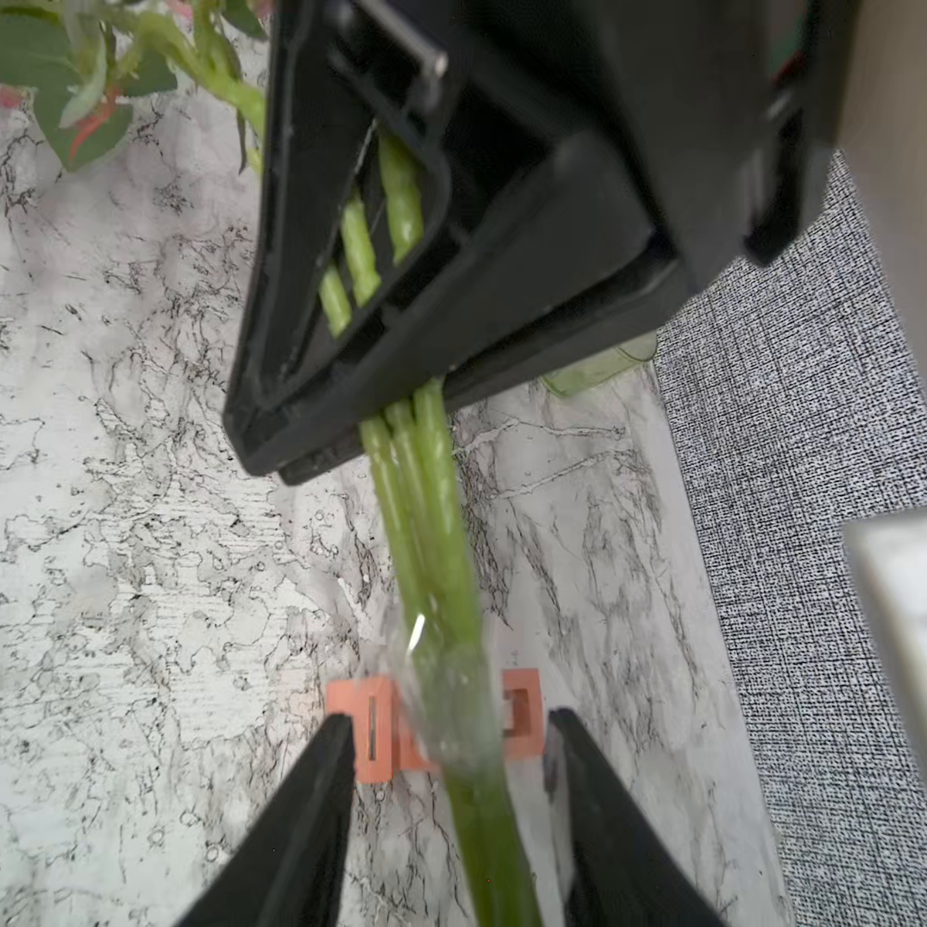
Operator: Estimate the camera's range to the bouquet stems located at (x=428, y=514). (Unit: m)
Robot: 0.080 meters
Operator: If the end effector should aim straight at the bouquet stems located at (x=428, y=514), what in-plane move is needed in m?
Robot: 0.005 meters left, then 0.044 meters up
